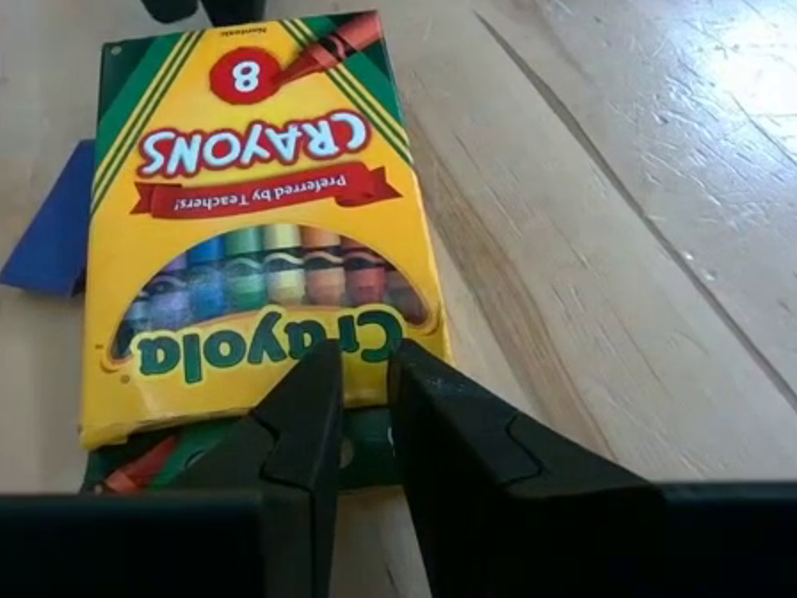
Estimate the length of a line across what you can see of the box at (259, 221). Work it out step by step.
True size: about 6.2 cm
Edge pixels: (90, 247), (421, 198)
Apparent size = sqrt((421 - 90)^2 + (247 - 198)^2) = 335 px
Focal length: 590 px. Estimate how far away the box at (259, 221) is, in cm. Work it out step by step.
Depth = focal length * true size / apparent size = 590 * 6.2 / 335 = 10.9 cm
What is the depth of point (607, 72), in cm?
13.4
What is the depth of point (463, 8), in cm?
15.0
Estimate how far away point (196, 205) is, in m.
0.11
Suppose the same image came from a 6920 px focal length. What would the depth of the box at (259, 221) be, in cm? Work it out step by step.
Depth = focal length * true size / apparent size = 6920 * 6.2 / 335 = 128.1 cm
